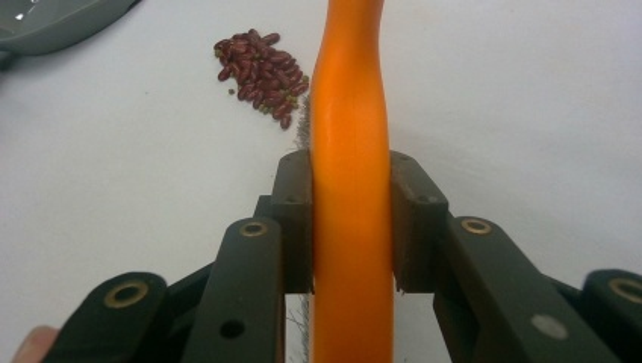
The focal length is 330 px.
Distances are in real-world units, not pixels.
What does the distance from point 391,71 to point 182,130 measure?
0.526ft

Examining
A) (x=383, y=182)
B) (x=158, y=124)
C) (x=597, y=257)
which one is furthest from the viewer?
(x=158, y=124)

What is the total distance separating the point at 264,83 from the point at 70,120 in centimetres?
18.1

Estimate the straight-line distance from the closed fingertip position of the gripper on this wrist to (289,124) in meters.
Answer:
0.127

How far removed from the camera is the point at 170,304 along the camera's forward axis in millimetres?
62

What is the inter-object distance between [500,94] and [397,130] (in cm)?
6.8

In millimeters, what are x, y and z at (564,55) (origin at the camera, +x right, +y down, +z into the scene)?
(155, -80, 208)

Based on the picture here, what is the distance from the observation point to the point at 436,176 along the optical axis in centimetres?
18.6

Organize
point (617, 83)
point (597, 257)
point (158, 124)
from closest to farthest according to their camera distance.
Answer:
point (597, 257)
point (617, 83)
point (158, 124)

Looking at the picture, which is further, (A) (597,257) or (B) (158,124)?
(B) (158,124)

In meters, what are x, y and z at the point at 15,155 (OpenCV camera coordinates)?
(-0.258, -0.022, 0.277)

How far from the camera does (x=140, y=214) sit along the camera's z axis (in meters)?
0.219

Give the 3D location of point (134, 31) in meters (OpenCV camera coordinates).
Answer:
(-0.192, -0.155, 0.337)

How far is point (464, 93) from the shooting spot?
0.210 metres

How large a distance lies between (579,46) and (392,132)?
0.132 meters

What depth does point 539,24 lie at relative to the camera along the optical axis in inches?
8.85

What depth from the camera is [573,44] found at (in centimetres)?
21.1

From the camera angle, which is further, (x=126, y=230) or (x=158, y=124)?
(x=158, y=124)

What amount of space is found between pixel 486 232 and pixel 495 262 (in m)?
0.011

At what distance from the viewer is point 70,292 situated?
200 mm

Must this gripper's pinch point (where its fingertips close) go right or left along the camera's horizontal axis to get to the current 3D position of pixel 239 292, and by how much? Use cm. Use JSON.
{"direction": "left", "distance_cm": 2.2}

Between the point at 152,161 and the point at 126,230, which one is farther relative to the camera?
the point at 152,161

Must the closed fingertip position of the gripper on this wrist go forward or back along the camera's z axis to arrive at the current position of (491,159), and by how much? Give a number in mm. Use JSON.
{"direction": "forward", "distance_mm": 72}

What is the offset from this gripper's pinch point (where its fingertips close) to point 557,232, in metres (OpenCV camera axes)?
(0.106, 0.018, 0.046)

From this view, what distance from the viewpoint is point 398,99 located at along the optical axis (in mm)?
219

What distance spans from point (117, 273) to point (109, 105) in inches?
6.27

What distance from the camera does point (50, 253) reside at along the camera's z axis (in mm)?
218
